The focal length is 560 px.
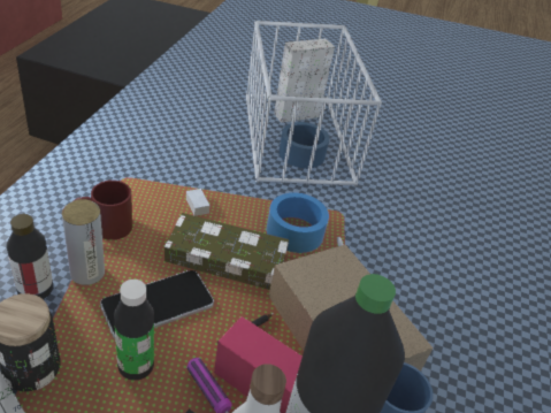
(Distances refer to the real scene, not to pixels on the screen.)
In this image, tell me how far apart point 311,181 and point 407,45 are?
2.485 ft

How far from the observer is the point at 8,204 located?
93.6 cm

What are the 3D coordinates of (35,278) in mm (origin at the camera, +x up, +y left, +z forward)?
(-104, 341, 765)

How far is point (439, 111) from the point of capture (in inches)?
54.17

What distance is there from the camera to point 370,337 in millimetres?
499

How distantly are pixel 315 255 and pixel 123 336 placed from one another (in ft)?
1.029

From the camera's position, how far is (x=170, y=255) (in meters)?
0.878

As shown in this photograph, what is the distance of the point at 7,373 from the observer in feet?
2.172

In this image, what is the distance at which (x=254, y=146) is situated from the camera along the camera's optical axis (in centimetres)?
113.3

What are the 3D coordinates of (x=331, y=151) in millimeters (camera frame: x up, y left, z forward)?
(116, -115, 1191)

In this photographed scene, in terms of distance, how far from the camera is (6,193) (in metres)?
0.955

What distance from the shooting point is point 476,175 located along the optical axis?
1.192m

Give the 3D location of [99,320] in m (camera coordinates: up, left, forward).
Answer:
(-0.164, 0.253, 0.788)

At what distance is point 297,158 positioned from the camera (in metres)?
1.118

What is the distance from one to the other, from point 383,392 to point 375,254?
459mm
